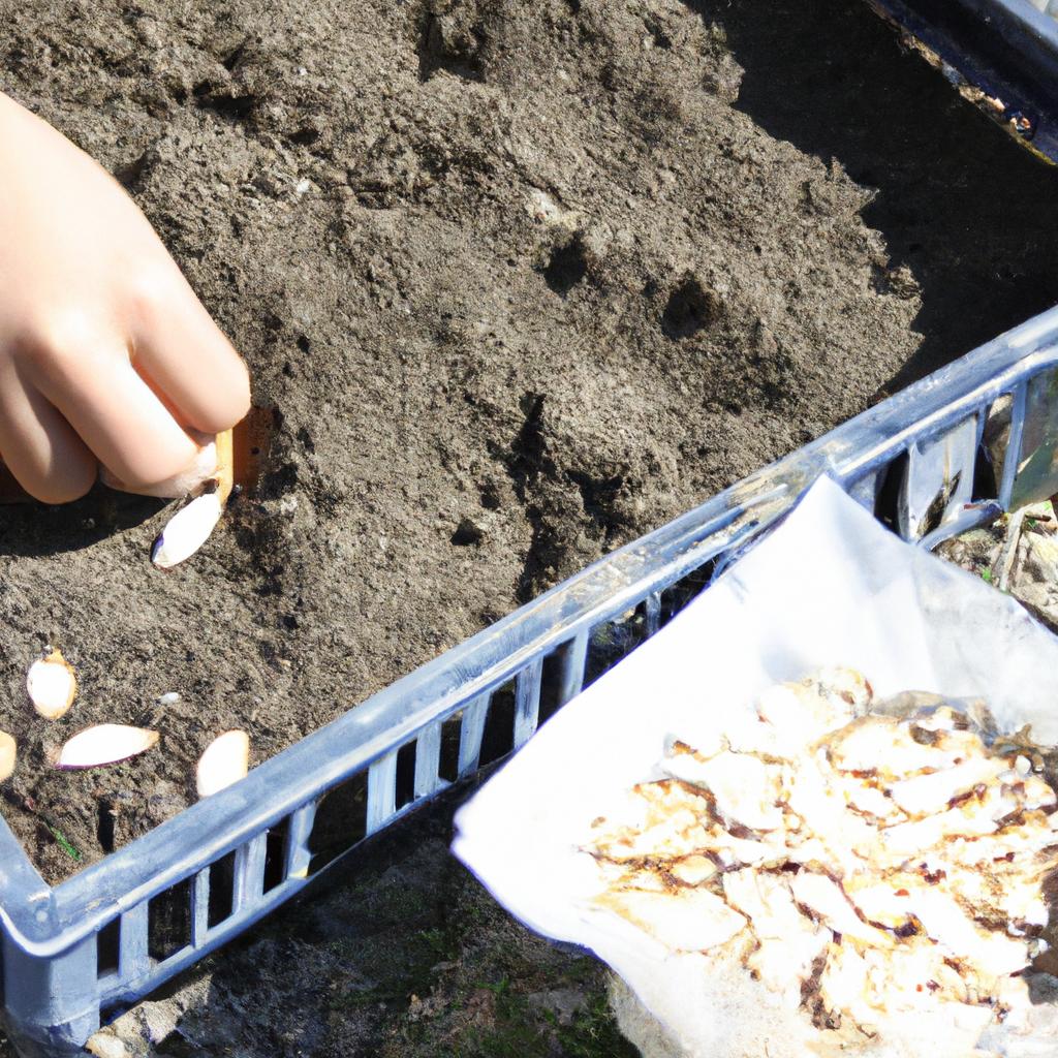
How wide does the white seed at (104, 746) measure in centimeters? 0.9 cm
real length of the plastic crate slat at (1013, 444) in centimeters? 3.0 cm
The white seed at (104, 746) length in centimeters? 2.2 cm
